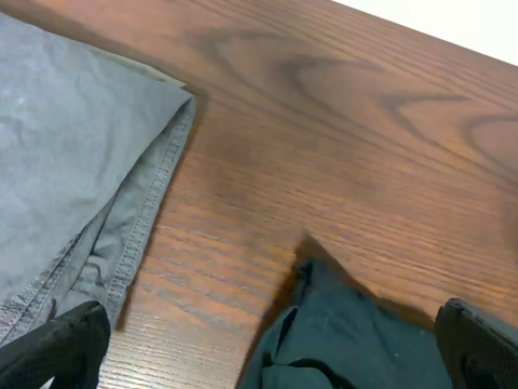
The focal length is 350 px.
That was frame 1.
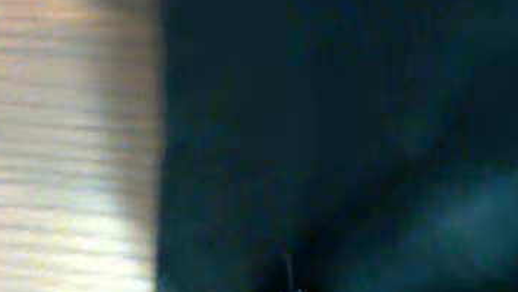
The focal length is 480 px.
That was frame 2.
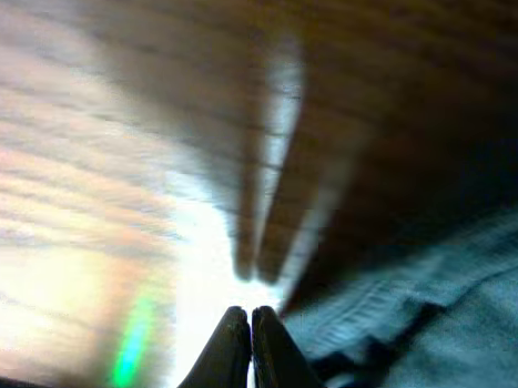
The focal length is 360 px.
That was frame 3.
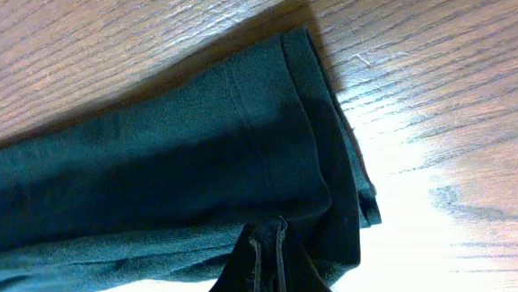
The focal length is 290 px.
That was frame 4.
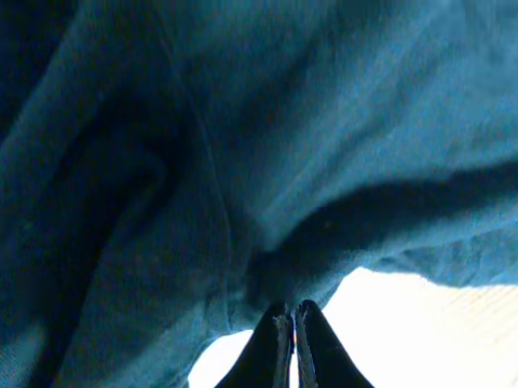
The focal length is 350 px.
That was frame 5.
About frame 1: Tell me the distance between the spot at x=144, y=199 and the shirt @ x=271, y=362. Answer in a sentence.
The distance from the spot at x=144, y=199 to the shirt @ x=271, y=362 is 16.7 centimeters.
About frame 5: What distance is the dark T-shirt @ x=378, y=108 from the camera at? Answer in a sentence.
Measured from the camera, the dark T-shirt @ x=378, y=108 is 12.1 centimeters away.
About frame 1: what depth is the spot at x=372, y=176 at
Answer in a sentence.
Seen from the camera, the spot at x=372, y=176 lies at a depth of 34.0 centimeters.
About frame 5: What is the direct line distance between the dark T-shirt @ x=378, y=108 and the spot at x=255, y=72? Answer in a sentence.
Between the dark T-shirt @ x=378, y=108 and the spot at x=255, y=72, the distance is 4.6 centimeters.
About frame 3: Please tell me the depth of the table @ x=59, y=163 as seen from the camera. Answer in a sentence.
The depth of the table @ x=59, y=163 is 6.7 centimeters.
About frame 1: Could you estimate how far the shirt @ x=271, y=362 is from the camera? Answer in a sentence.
The distance from the camera to the shirt @ x=271, y=362 is 28.6 centimeters.
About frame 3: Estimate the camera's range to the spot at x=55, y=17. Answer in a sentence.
The z-distance from the camera to the spot at x=55, y=17 is 4.7 centimeters.
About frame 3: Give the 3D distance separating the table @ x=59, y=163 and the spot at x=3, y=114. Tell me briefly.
Straight-line distance, the table @ x=59, y=163 to the spot at x=3, y=114: 1.2 centimeters.
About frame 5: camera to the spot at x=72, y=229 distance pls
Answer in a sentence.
The spot at x=72, y=229 appears at a camera distance of 10.1 centimeters.
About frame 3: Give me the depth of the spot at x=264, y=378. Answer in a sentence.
The picture puts the spot at x=264, y=378 at a depth of 7.2 centimeters.
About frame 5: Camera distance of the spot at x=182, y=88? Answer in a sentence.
The z-distance from the camera to the spot at x=182, y=88 is 10.3 centimeters.
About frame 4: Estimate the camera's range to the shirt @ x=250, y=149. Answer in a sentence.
The picture puts the shirt @ x=250, y=149 at a depth of 14.0 centimeters.
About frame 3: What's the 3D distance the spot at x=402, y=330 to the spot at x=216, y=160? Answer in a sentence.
distance from the spot at x=402, y=330 to the spot at x=216, y=160 is roughly 7.7 centimeters
